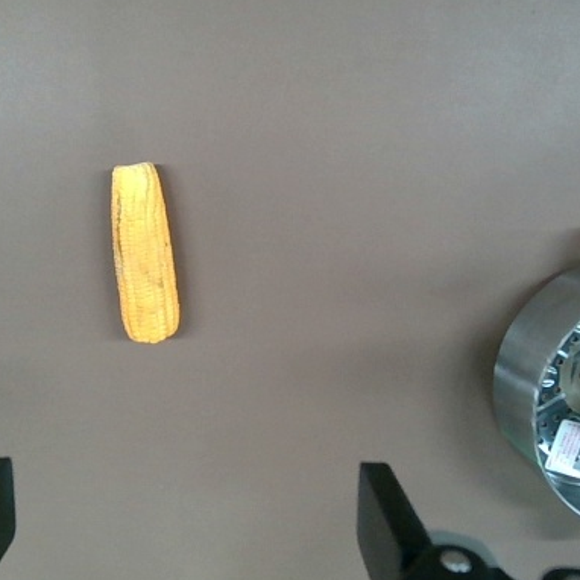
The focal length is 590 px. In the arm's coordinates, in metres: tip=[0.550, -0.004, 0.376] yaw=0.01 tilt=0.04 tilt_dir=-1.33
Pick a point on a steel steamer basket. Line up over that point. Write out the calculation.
Steel steamer basket: at (529, 381)
Where the gripper would land: (210, 262)
Gap right in the picture ≈ 0.267 m
Gap up in the picture ≈ -0.097 m
Picture right, in the arm's axes = (cos(yaw), sin(yaw)) = (cos(0.01), sin(0.01)) = (1.000, 0.010)
Picture up, in the arm's axes = (-sin(yaw), cos(yaw)) = (-0.010, 1.000)
Move = gap right × picture right + gap up × picture up = 0.267 × (1.000, 0.010) + (-0.097) × (-0.010, 1.000) = (0.268, -0.094) m
Goal = tip + move = (0.550, -0.004) + (0.268, -0.094) = (0.818, -0.098) m
Length of the move = √(0.268² + (-0.094)²) = 0.284 m
Lined up before the move (within 0.02 m)? 0.284 ≥ 0.02, so no
